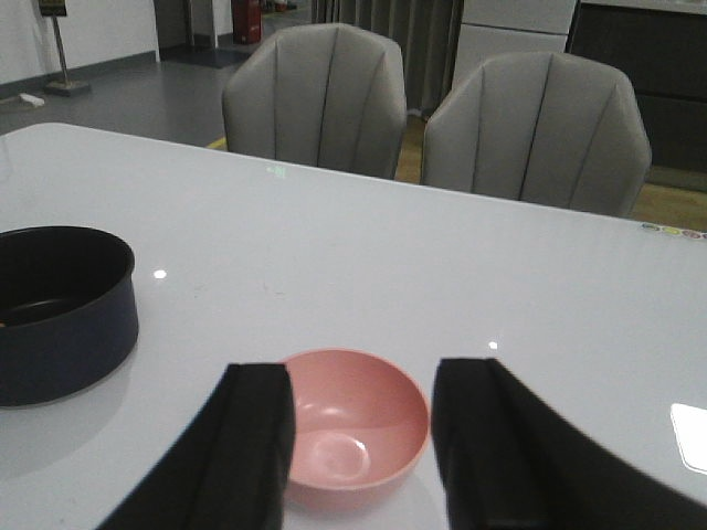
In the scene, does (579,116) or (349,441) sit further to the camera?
(579,116)

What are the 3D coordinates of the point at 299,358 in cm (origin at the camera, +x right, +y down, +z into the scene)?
(-4.1, 8.6, 44.1)

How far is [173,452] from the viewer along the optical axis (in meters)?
0.083

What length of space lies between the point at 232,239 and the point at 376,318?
0.246 meters

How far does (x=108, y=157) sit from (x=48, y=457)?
657mm

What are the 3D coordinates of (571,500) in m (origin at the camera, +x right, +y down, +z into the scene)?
(0.028, 0.032, 0.070)

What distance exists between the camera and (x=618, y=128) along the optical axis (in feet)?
3.754

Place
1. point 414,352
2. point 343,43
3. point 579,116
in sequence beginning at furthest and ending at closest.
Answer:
1. point 343,43
2. point 579,116
3. point 414,352

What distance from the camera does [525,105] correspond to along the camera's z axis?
4.120 feet

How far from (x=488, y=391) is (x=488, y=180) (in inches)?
49.89

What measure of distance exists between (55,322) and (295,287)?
0.868 feet

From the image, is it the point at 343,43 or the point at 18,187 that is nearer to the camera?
the point at 18,187

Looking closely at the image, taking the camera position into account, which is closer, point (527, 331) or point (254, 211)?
point (527, 331)

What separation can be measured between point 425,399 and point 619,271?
17.44 inches

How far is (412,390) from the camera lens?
0.413 meters

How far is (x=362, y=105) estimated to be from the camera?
1.352 meters

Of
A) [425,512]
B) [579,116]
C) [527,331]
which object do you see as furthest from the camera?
[579,116]

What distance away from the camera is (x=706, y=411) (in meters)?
0.499

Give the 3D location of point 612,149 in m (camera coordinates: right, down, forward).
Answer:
(0.552, -0.216, 1.155)

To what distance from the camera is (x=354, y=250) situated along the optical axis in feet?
2.362

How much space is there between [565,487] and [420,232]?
71.1cm

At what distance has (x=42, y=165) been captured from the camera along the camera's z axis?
903mm

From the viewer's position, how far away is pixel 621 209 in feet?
3.778
